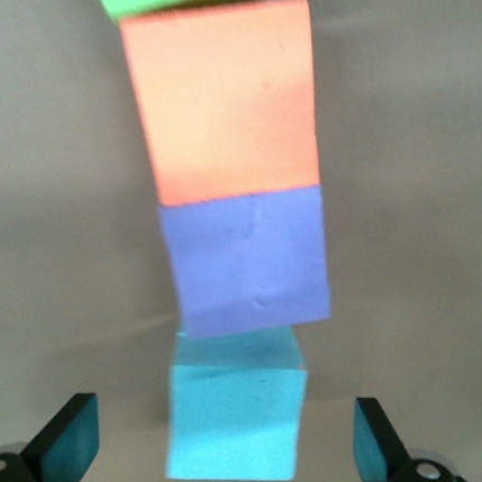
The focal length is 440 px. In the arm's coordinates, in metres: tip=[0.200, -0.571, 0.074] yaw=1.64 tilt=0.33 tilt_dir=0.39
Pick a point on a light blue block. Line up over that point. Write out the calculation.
Light blue block: pixel (236, 384)
Where the gripper would land: (223, 377)
Error right in the image ≈ 0.005 m
Error up in the image ≈ -0.003 m
Image right, in the arm's axes = (cos(yaw), sin(yaw)) = (cos(1.64), sin(1.64)) = (-0.069, 0.998)
Image up, in the arm's axes = (-sin(yaw), cos(yaw)) = (-0.998, -0.069)
Move = error right * image right + error up * image up = 0.005 * (-0.069, 0.998) + (-0.003) * (-0.998, -0.069) = (0.003, 0.005) m
Target = tip + move = (0.200, -0.571) + (0.003, 0.005) = (0.203, -0.566) m
Distance to move = sqrt(0.003^2 + 0.005^2) = 0.006 m
Already lined up (within 0.02 m)? 0.006 < 0.02, so yes
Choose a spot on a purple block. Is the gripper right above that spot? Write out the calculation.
Purple block: pixel (246, 254)
Where the gripper would land: (223, 377)
Error right in the image ≈ 0.012 m
Error up in the image ≈ 0.055 m
Image right, in the arm's axes = (cos(yaw), sin(yaw)) = (cos(1.64), sin(1.64)) = (-0.069, 0.998)
Image up, in the arm's axes = (-sin(yaw), cos(yaw)) = (-0.998, -0.069)
Move = error right * image right + error up * image up = 0.012 * (-0.069, 0.998) + 0.055 * (-0.998, -0.069) = (-0.056, 0.008) m
Target = tip + move = (0.200, -0.571) + (-0.056, 0.008) = (0.144, -0.563) m
Distance to move = sqrt((-0.056)^2 + 0.008^2) = 0.057 m
Lined up (within 0.02 m)? 0.057 >= 0.02, so no
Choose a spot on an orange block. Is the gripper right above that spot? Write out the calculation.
Orange block: pixel (221, 74)
Where the gripper would land: (223, 377)
Error right in the image ≈ 0.005 m
Error up in the image ≈ 0.121 m
Image right, in the arm's axes = (cos(yaw), sin(yaw)) = (cos(1.64), sin(1.64)) = (-0.069, 0.998)
Image up, in the arm's axes = (-sin(yaw), cos(yaw)) = (-0.998, -0.069)
Move = error right * image right + error up * image up = 0.005 * (-0.069, 0.998) + 0.121 * (-0.998, -0.069) = (-0.121, -0.003) m
Target = tip + move = (0.200, -0.571) + (-0.121, -0.003) = (0.079, -0.574) m
Distance to move = sqrt((-0.121)^2 + (-0.003)^2) = 0.121 m
Lined up (within 0.02 m)? 0.121 >= 0.02, so no
